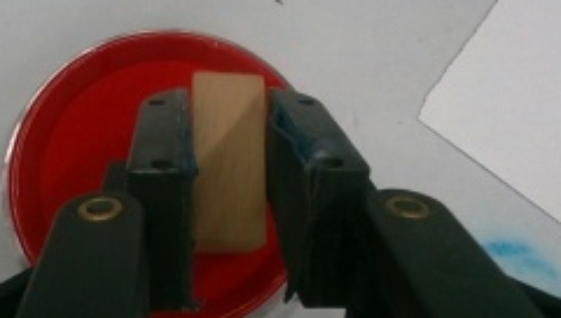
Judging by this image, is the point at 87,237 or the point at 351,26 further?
the point at 351,26

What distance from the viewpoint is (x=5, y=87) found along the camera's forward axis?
0.432ft

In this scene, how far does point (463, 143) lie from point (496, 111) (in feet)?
0.049

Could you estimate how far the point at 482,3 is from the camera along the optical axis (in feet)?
0.548

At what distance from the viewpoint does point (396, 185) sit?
0.147 meters

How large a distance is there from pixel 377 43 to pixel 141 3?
0.232 feet

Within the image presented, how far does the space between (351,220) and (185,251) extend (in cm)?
2.8

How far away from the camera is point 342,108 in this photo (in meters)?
0.150

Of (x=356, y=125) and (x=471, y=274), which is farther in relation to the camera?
(x=356, y=125)

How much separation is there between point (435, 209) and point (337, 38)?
85mm

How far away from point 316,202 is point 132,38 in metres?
0.072

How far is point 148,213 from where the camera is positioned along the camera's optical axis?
0.079 metres

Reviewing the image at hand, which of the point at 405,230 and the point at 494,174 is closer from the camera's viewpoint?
the point at 405,230

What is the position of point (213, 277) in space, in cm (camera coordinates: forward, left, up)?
(11.8, 1.6, -2.8)

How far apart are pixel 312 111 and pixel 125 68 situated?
0.177 ft

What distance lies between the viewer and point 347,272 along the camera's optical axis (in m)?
0.088

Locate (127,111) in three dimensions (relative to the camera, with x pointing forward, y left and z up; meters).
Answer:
(0.124, 0.039, 0.012)

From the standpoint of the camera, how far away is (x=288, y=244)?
0.094 meters

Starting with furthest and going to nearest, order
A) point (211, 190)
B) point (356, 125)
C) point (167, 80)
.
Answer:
point (356, 125) > point (167, 80) > point (211, 190)

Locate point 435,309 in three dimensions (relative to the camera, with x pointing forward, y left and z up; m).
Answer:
(0.061, -0.017, -0.017)

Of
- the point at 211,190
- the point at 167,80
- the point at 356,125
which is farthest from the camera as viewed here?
the point at 356,125

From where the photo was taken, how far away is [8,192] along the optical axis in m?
0.111

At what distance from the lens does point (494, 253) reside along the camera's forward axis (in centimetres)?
14.8
